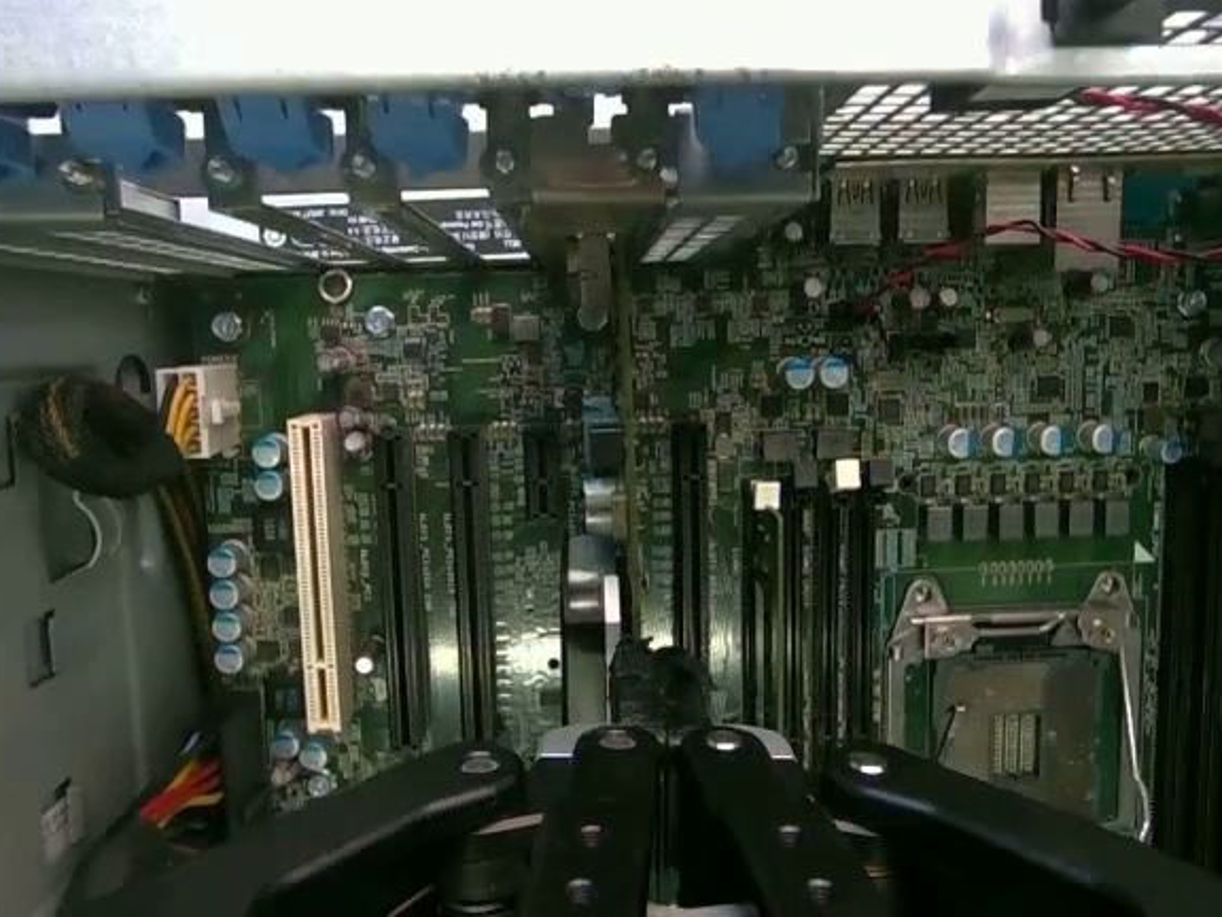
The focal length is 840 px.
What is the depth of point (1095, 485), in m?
0.238
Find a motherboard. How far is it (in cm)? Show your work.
Location: (862, 470)
Opposite edges: (204, 480), (1167, 513)
Apparent size = √((1167 - 204)² + (513 - 480)²) = 964 px
True size ≈ 27.5 cm
Distance = focal length · true size / apparent size = 840 · 27.5 / 964 = 24.0 cm
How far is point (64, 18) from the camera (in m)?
0.077
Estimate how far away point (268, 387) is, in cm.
22.9
